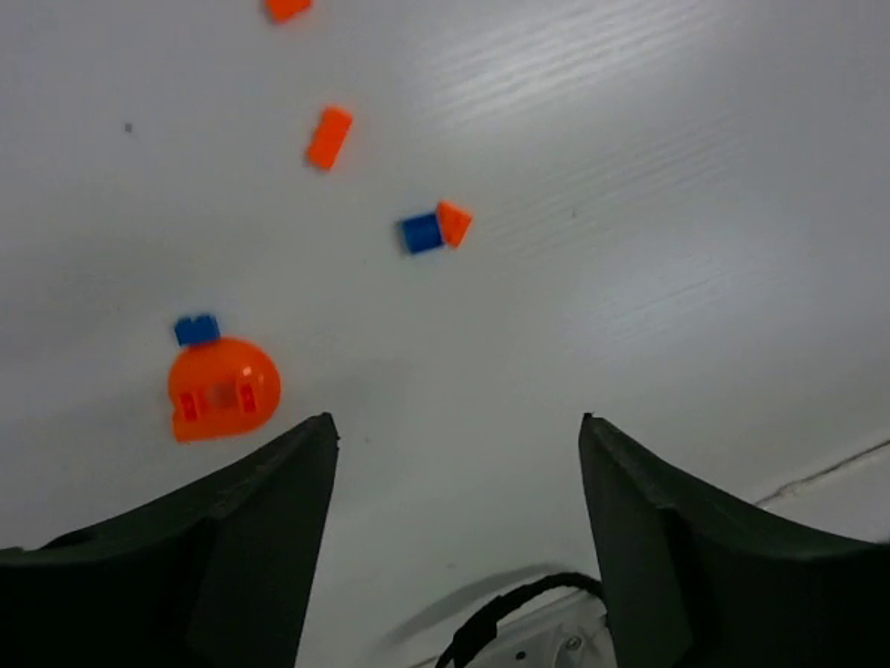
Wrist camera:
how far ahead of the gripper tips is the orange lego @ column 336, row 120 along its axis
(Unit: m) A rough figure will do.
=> 0.14 metres
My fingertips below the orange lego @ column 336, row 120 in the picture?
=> yes
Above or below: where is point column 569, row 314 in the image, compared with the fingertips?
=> above
